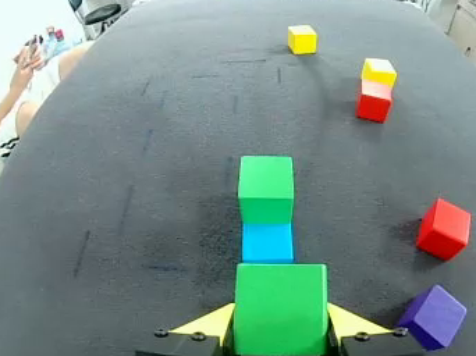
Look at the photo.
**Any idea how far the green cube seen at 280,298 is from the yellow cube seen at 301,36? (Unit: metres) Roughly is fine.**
approx. 0.34 metres

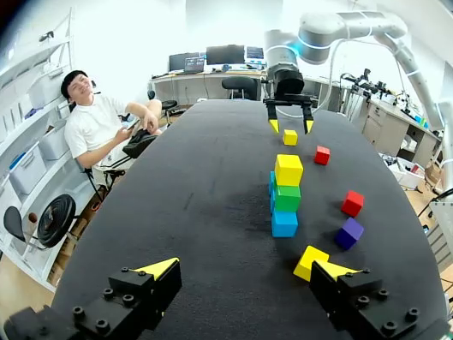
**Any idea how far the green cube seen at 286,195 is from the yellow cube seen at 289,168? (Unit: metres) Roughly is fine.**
approx. 0.03 metres

